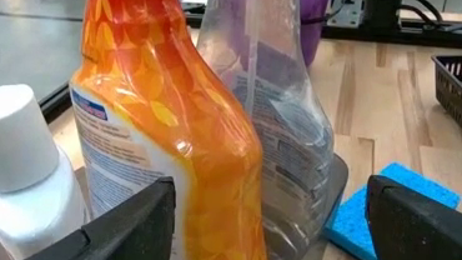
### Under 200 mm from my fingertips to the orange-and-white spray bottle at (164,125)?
Yes

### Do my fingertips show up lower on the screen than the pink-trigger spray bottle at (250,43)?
Yes.

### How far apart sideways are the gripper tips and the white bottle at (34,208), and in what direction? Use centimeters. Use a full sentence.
Compared with the fingertips, the white bottle at (34,208) sits off to the side by 7.7 cm to the left.

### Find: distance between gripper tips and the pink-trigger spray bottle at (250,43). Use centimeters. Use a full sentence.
The distance separating the pink-trigger spray bottle at (250,43) from the fingertips is 12.3 cm.

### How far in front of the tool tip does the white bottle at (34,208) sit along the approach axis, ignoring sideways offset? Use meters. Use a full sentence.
Depth-wise, along the approach, the white bottle at (34,208) lies in front of the fingers by 0.020 m.

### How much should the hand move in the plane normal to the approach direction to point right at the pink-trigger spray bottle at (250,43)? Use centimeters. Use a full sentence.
In the tool frame, pointing the fingers straight at the pink-trigger spray bottle at (250,43) calls for a shift of 0.3 cm to the left and 2.1 cm up.

